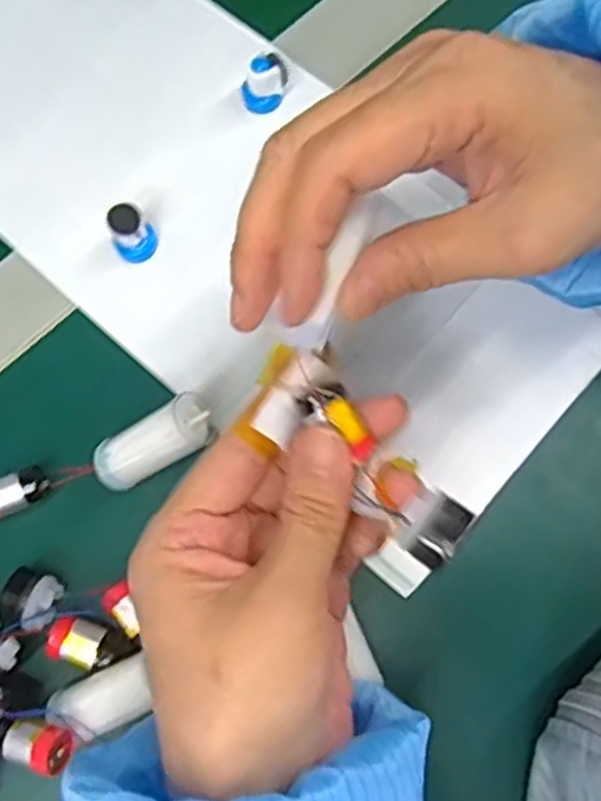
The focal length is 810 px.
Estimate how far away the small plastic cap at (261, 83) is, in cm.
36.2
